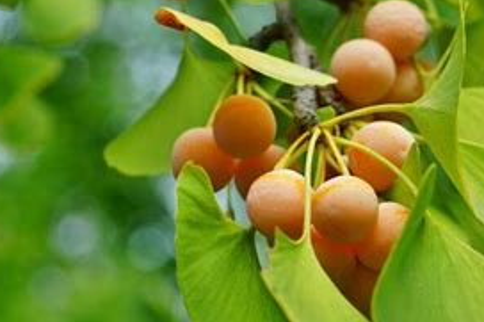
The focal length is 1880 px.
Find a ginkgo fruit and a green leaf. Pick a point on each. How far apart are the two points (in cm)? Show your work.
Ginkgo fruit: at (383, 146), depth ≈ 71.3 cm
Green leaf: at (233, 297), depth ≈ 68.1 cm
Difference in the image plane ≈ 7.8 cm
Depth difference = 71.3 - 68.1 = 3.2 cm
Distance = √(difference in the image plane² + depth difference²) = √(7.8² + 3.2²) = 8.4 cm
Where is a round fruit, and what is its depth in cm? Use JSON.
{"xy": [278, 203], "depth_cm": 69.1}
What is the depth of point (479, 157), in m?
0.70
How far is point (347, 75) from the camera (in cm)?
77.7
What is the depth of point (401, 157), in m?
0.71
